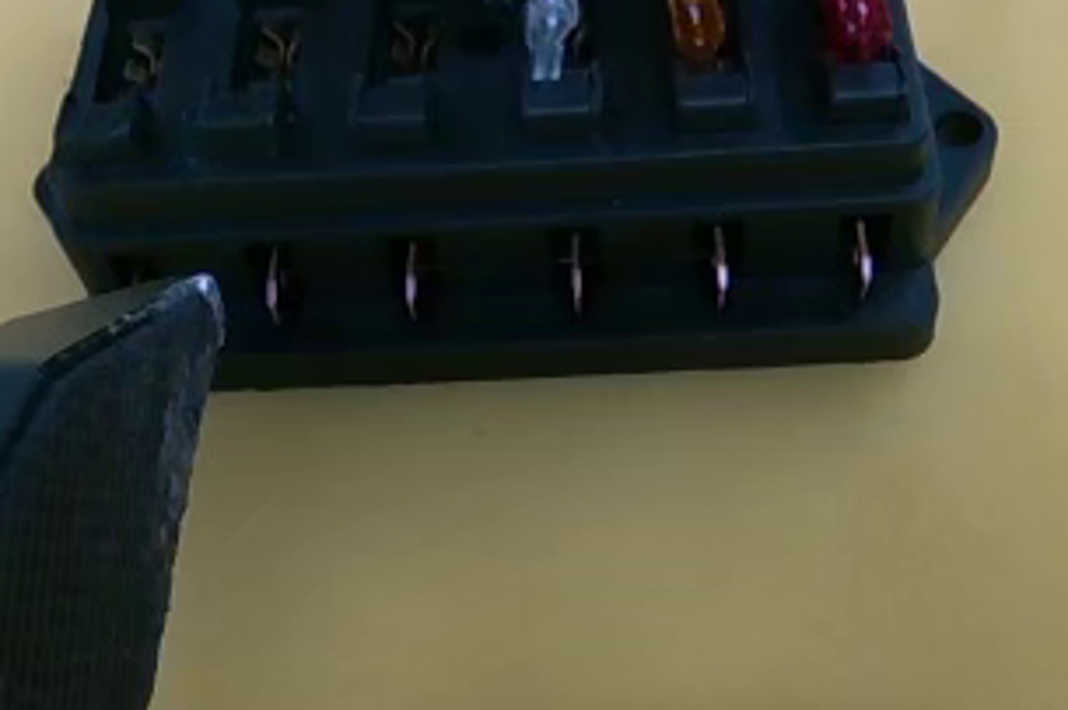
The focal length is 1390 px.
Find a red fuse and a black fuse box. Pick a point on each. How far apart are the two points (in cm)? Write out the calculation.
Red fuse: at (856, 12), depth ≈ 13.6 cm
Black fuse box: at (313, 124), depth ≈ 14.2 cm
Offset in the image plane ≈ 5.5 cm
Depth offset = 14.2 - 13.6 = 0.6 cm
Straight-line distance = √(offset in the image plane² + depth offset²) = √(5.5² + 0.6²) = 5.5 cm
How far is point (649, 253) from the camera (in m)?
0.144
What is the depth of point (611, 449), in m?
0.142
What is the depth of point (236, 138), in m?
0.138
